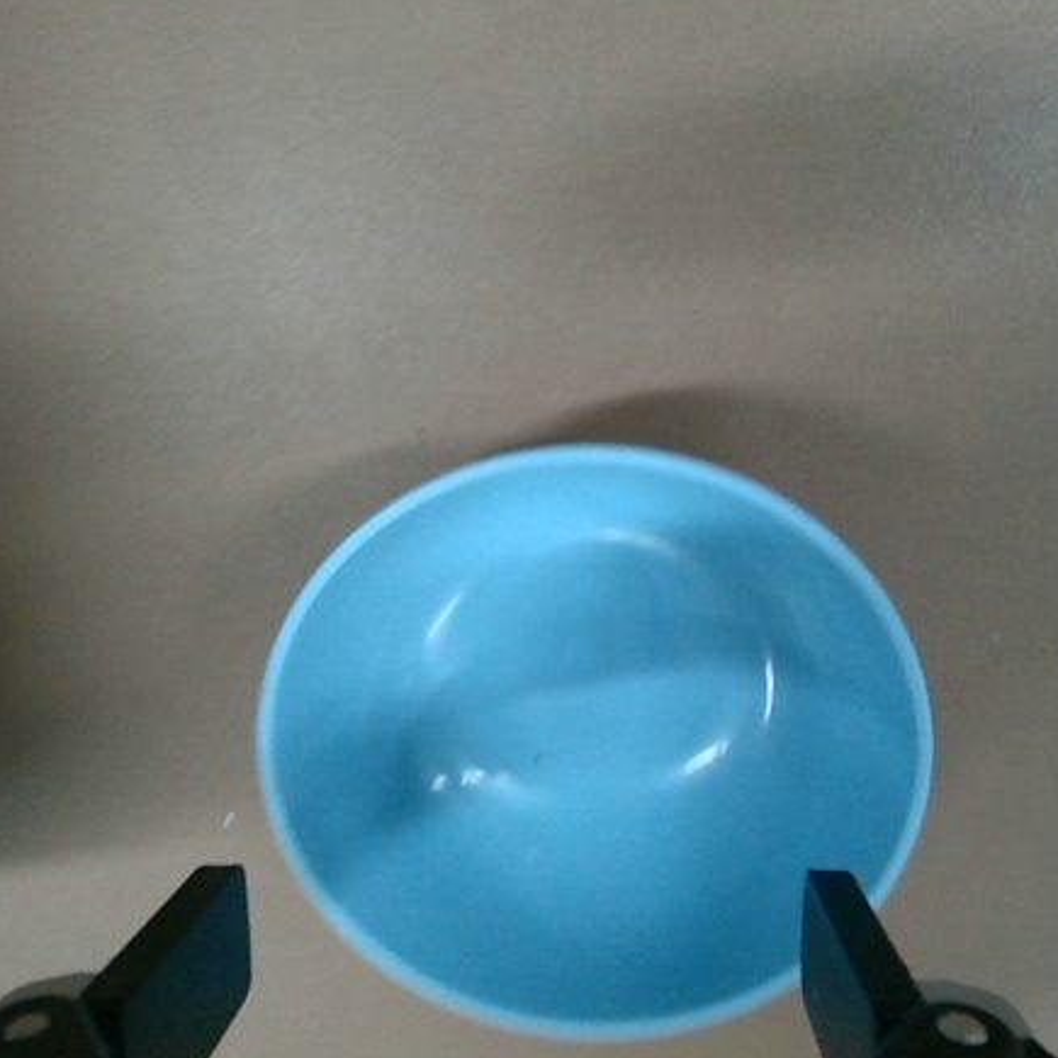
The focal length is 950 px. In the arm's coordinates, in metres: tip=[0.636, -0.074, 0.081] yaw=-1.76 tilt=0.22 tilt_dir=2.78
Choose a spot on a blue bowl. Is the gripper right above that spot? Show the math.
Blue bowl: pixel (589, 694)
Where the gripper would land: (551, 738)
Offset right in the image ≈ 0.010 m
Offset up in the image ≈ 0.012 m
Image right, in the arm's axes = (cos(yaw), sin(yaw)) = (cos(-1.76), sin(-1.76)) = (-0.188, -0.982)
Image up, in the arm's axes = (-sin(yaw), cos(yaw)) = (0.982, -0.188)
Move = offset right × image right + offset up × image up = 0.010 × (-0.188, -0.982) + 0.012 × (0.982, -0.188) = (0.010, -0.012) m
Goal = tip + move = (0.636, -0.074) + (0.010, -0.012) = (0.646, -0.086) m
Length of the move = √(0.010² + (-0.012)²) = 0.016 m
Lined up (within 0.02 m)? 0.016 < 0.02, so yes
